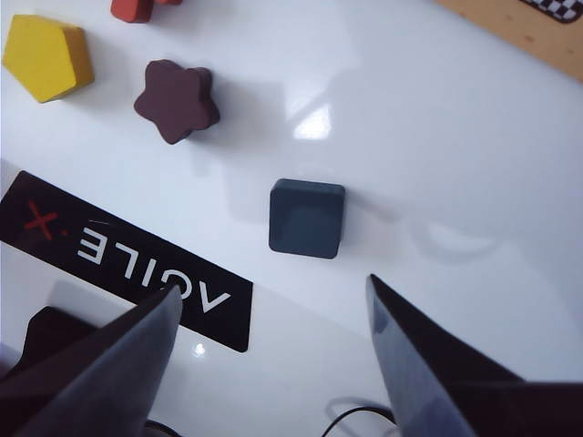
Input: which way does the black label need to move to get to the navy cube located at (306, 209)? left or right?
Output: right
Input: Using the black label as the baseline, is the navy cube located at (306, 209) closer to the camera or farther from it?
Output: closer
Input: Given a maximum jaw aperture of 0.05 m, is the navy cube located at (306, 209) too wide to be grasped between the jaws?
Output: nope
